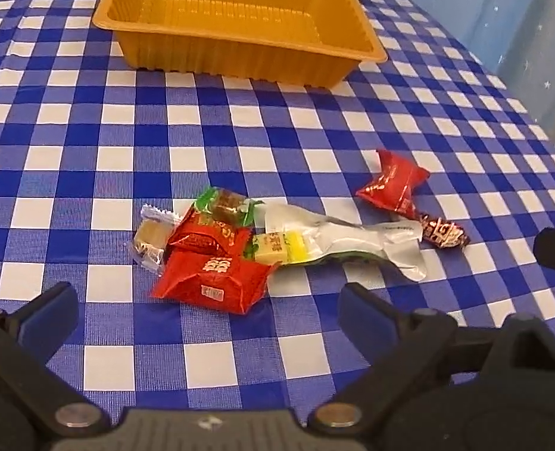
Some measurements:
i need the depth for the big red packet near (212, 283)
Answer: 242 mm
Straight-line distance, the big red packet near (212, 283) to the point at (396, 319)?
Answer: 151 mm
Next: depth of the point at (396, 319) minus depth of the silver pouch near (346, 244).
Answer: -183 mm
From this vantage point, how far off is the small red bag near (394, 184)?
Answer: 328 mm
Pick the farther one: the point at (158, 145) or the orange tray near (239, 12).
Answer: The orange tray near (239, 12)
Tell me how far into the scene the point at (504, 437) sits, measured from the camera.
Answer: 56 mm
